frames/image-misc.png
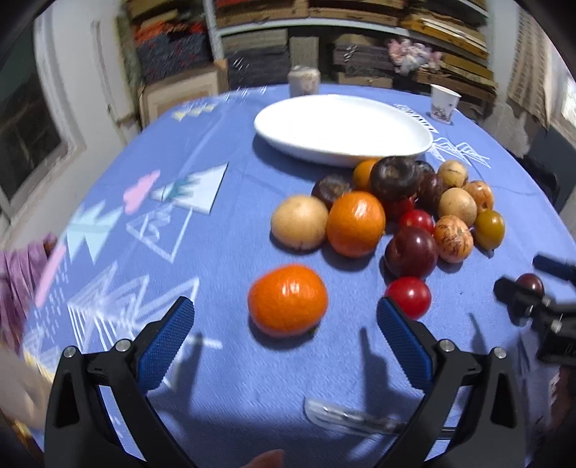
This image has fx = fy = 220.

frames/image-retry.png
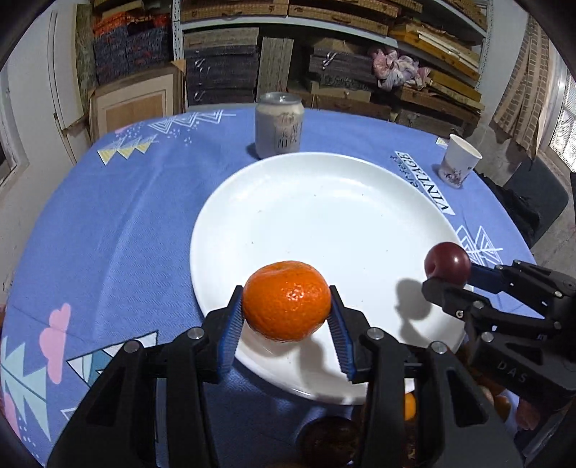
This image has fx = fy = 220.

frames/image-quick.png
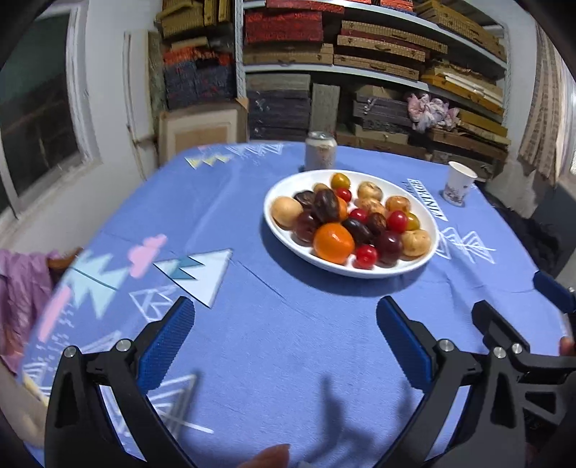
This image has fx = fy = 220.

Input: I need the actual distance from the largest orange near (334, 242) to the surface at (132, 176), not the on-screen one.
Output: 58.4 in
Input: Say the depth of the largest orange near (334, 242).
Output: 9.2 in
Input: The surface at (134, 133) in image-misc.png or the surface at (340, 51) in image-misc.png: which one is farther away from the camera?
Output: The surface at (134, 133) in image-misc.png
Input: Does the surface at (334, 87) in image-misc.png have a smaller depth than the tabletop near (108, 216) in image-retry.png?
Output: Nope
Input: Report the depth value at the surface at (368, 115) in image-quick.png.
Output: 44.8 in
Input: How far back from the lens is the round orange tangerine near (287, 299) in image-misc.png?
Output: 4.2 in
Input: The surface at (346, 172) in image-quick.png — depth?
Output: 15.7 in
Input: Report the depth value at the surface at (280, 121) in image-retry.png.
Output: 9.6 in
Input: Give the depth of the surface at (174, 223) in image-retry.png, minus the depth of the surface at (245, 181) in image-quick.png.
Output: -9.0 in
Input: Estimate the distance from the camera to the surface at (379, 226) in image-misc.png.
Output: 5.6 in
